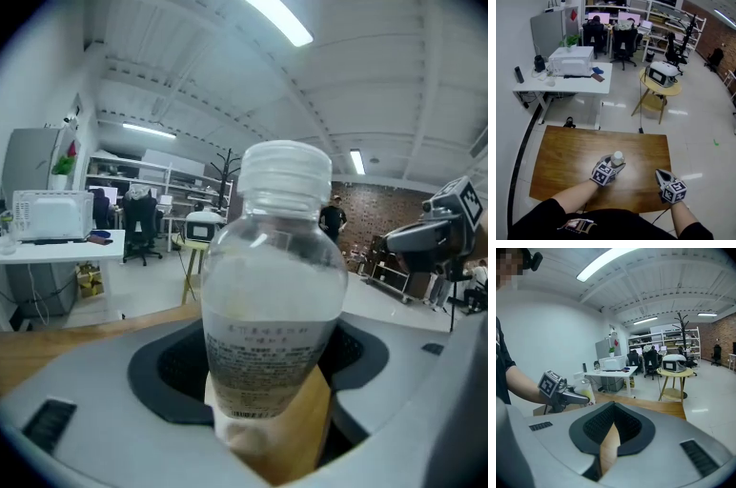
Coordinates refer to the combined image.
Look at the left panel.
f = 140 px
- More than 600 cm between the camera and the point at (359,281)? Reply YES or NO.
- NO
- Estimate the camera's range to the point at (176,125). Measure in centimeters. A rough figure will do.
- 275 cm
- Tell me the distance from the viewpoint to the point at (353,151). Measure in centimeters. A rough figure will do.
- 190 cm
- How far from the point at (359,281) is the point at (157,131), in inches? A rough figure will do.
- 216 in
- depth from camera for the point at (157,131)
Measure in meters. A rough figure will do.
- 2.34 m
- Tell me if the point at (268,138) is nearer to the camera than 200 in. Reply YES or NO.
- YES
